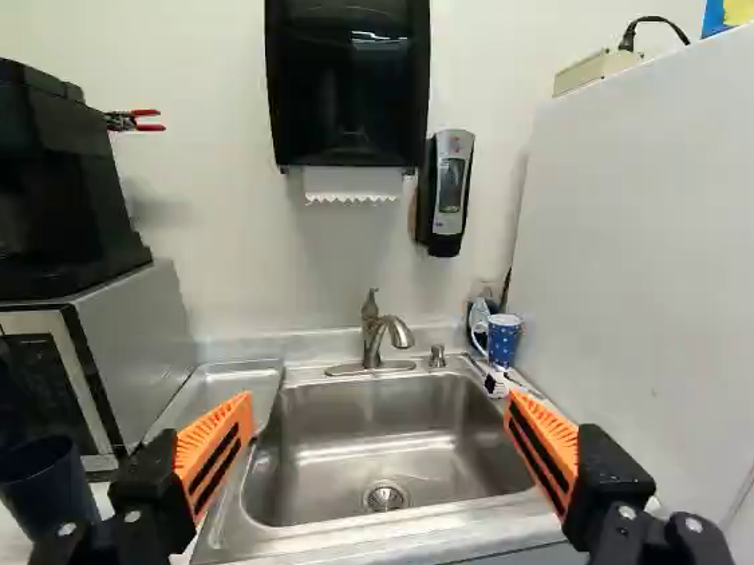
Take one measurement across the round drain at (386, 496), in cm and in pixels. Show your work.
Real size: about 10.1 cm
Edges: (364, 496), (406, 496)
Size in the image = 406 - 364 = 42 px
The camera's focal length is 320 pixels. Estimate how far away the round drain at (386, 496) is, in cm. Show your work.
Depth = focal length * real size / size in the image = 320 * 10.1 / 42 = 77.0 cm
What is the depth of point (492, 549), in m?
0.472
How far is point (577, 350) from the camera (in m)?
0.688
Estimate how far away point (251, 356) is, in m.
0.933
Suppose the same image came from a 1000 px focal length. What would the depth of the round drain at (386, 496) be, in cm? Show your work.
Depth = focal length * real size / size in the image = 1000 * 10.1 / 42 = 240.5 cm
